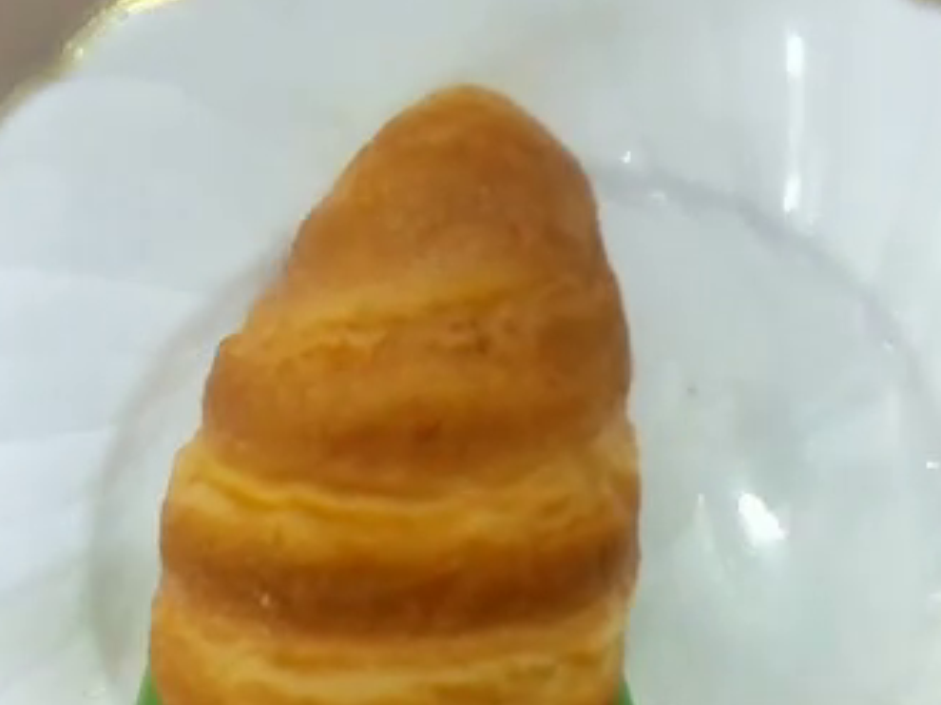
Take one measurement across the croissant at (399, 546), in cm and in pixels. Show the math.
Real size ≈ 5.9 cm
Opposite edges: (165, 522), (633, 570)
Size in the image = √((633 - 165)² + (570 - 522)²) = 470 px
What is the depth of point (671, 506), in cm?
15.2
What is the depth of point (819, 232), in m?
0.131
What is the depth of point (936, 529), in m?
0.148
